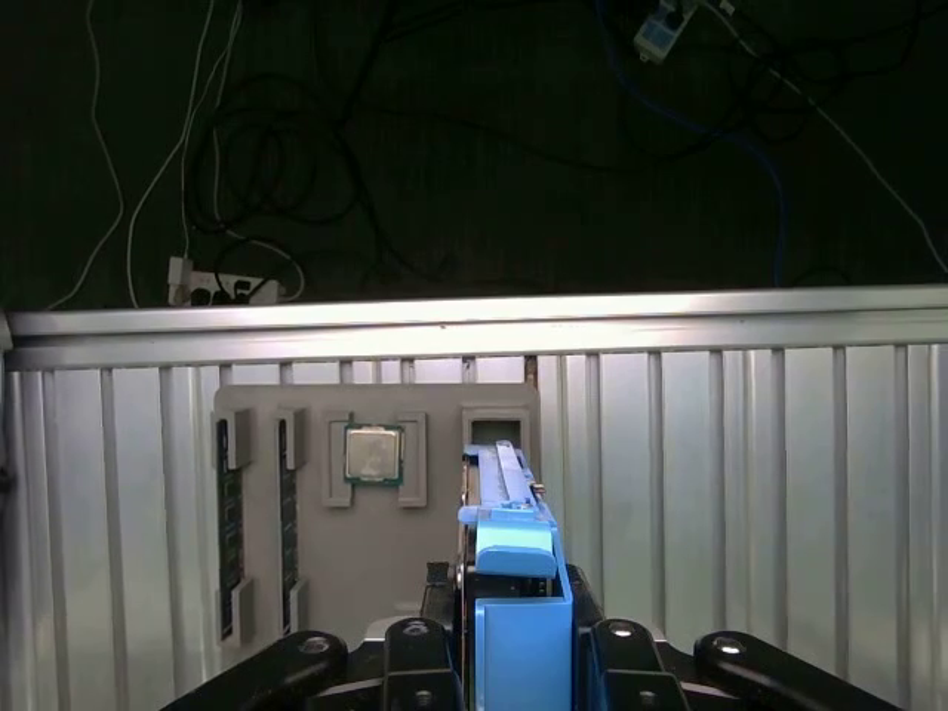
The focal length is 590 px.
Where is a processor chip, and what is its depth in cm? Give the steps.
Location: (374, 445)
Endpoints: (372, 484), (375, 426)
Apparent span = √((375 - 372)² + (484 - 426)²) = 58 px
True span ≈ 3.6 cm
Depth = focal length · true span / apparent span = 590 · 3.6 / 58 = 36.6 cm
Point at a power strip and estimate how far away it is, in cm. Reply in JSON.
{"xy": [193, 288], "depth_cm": 121.7}
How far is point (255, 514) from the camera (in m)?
0.373
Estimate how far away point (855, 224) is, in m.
1.211
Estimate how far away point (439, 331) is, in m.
0.380
